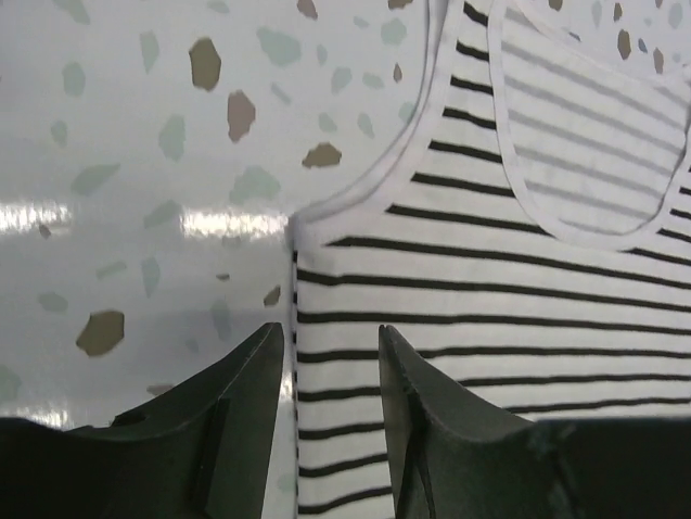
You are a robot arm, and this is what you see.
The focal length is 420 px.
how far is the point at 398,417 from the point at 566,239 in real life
22.4cm.
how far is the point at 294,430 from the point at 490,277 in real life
13.5cm.
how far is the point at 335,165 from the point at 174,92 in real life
7.3cm.
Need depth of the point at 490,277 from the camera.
24.0cm.
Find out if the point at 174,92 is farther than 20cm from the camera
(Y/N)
N.
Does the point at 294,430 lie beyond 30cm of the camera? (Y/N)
N.
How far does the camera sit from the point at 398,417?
9.0cm.
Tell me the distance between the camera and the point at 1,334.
14.8cm.
